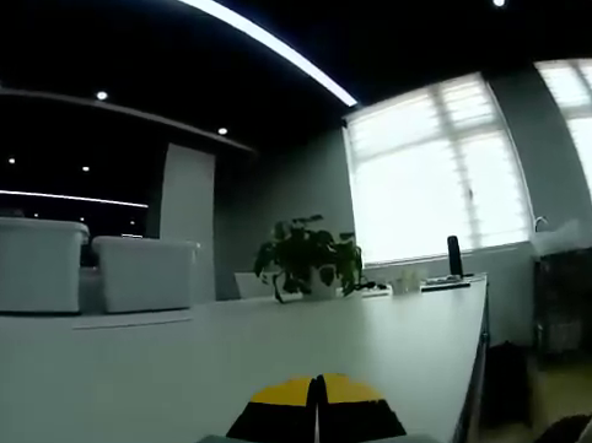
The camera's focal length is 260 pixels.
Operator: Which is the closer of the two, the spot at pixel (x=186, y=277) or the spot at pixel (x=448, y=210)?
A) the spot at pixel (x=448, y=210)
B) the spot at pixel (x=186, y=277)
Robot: B
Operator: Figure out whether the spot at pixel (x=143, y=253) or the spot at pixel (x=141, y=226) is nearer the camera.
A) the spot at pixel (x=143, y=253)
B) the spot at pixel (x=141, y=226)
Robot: A
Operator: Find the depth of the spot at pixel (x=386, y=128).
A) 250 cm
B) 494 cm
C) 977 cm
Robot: A
